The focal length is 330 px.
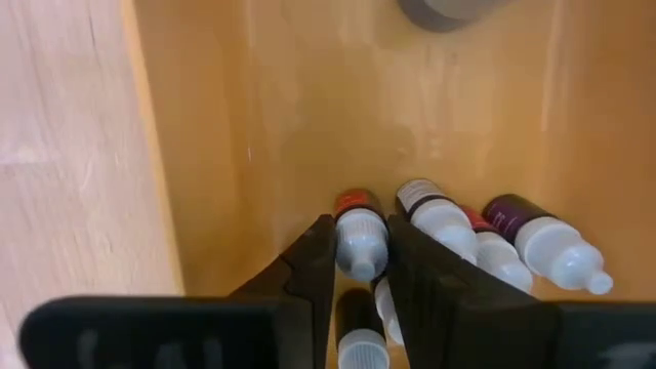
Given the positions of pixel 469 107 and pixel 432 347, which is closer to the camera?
pixel 432 347

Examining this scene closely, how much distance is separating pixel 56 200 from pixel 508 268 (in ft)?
0.540

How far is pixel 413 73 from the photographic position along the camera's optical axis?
117 mm

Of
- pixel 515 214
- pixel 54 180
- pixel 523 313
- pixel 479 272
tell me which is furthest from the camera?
pixel 54 180

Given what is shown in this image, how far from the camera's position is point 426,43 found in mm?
114

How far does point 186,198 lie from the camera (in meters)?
0.086

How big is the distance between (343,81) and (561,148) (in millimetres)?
82

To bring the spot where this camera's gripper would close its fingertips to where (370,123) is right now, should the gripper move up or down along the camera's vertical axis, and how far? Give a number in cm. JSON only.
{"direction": "up", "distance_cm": 4.0}

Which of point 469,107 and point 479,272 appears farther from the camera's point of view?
point 469,107

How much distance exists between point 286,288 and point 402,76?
0.086 metres

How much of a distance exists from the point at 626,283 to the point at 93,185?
19.1 cm

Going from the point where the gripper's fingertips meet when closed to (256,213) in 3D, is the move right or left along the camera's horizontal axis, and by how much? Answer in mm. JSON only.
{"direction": "left", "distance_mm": 38}

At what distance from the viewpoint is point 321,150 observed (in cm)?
12.4

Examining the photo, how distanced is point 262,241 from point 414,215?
0.062 metres

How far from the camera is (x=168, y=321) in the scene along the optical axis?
0.035 m

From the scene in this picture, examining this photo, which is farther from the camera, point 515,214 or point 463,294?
point 515,214

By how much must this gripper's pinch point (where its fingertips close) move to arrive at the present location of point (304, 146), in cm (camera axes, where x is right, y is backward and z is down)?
(-1.9, -1.5, -3.3)

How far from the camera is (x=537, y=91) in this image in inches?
4.60

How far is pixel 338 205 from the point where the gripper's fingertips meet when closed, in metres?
0.014

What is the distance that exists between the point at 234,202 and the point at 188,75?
0.148ft

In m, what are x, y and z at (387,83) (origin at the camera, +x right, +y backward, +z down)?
(0.021, -0.118, -0.036)

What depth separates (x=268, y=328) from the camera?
3.5cm

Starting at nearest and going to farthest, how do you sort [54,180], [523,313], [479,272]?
[523,313]
[479,272]
[54,180]

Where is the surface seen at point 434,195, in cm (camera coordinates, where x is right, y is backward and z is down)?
(3.4, -10.5, 0.4)

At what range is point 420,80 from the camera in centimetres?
11.7

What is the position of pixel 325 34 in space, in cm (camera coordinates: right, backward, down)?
(-0.1, -11.4, -5.2)

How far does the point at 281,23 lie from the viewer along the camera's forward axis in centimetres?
11.3
